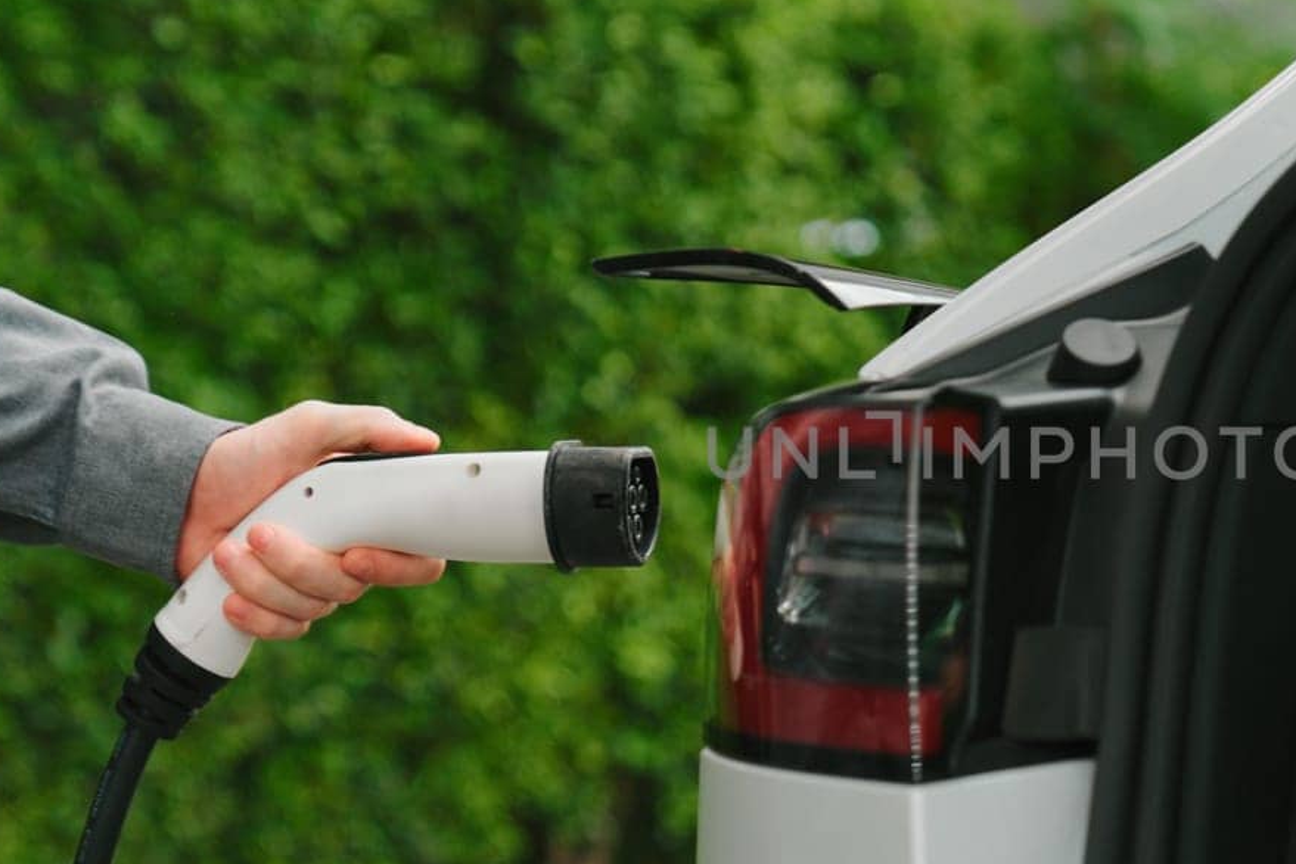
The z-distance from the camera to the red tail light lens is 146 centimetres.
